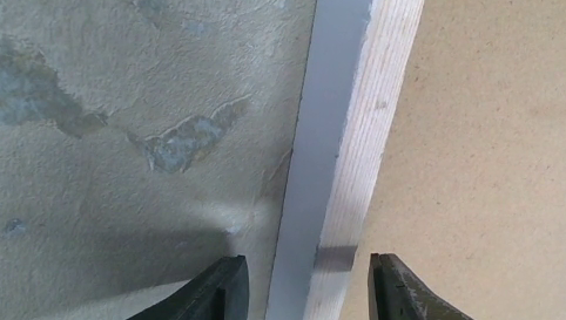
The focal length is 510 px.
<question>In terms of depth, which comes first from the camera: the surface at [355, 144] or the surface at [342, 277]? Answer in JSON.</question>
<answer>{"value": "surface at [355, 144]"}</answer>
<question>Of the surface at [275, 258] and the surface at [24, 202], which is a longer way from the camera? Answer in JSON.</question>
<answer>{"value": "surface at [275, 258]"}</answer>
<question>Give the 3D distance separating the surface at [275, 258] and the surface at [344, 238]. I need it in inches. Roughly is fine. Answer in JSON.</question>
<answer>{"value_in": 1}</answer>
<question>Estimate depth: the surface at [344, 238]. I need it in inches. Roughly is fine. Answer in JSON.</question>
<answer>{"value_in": 6}</answer>
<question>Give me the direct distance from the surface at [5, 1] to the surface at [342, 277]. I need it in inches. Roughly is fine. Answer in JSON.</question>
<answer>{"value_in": 5}</answer>
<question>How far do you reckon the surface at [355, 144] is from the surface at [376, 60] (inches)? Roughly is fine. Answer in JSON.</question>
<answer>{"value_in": 1}</answer>
